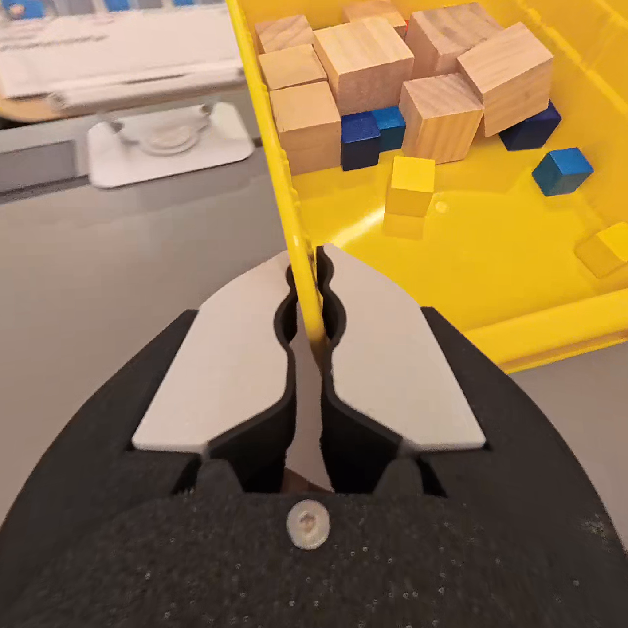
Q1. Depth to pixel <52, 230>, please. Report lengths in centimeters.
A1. Approx. 42.5 centimeters

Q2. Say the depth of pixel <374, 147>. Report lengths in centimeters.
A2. Approx. 22.1 centimeters

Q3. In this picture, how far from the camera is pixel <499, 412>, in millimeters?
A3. Approx. 71 millimeters

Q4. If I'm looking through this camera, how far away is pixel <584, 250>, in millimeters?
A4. Approx. 204 millimeters

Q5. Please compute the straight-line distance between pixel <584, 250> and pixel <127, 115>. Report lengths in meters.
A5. Approx. 0.644 meters

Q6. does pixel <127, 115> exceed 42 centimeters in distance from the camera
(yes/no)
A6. Yes

